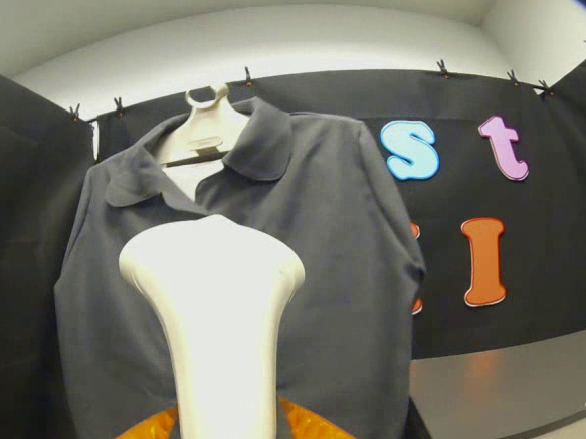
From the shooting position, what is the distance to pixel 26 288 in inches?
27.03

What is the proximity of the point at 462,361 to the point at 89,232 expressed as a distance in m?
0.59

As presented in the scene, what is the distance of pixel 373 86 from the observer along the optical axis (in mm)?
1191

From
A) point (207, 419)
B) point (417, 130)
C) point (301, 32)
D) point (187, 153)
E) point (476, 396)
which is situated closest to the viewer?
point (207, 419)

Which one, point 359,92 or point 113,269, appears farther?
point 359,92

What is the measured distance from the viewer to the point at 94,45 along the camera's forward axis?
204.5 cm

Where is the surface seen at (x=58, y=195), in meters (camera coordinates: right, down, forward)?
(-0.820, -0.134, 0.963)

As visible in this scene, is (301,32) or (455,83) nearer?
(455,83)

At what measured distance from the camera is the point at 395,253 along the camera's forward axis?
12.40 inches

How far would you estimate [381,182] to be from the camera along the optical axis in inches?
14.18

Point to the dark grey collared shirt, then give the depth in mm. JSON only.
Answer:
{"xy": [343, 295], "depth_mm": 322}

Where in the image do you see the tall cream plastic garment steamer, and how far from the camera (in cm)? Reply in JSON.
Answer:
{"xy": [215, 366], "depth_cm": 10.5}

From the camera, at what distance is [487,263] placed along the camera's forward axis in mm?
994

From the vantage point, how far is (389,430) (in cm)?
25.0

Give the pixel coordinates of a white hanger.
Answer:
(205,131)

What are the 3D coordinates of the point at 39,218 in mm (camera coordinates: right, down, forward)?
(-795, -38, 828)

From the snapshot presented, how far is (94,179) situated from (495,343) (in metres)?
1.25

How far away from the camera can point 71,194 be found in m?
1.04

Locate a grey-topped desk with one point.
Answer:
(525,388)

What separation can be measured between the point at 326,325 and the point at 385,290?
0.236 feet

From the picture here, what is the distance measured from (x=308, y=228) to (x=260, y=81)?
3.685 feet
